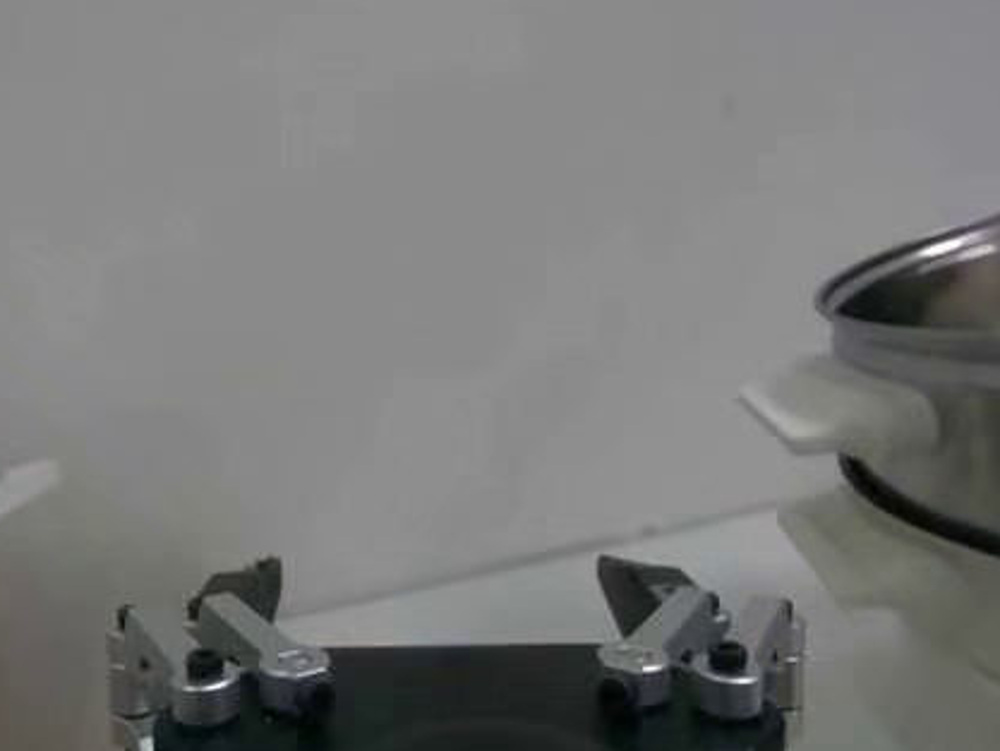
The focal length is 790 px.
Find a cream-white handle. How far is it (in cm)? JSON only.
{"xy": [833, 411], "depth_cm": 27.1}
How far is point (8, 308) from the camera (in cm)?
69.5
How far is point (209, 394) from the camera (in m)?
0.688
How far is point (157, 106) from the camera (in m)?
0.644
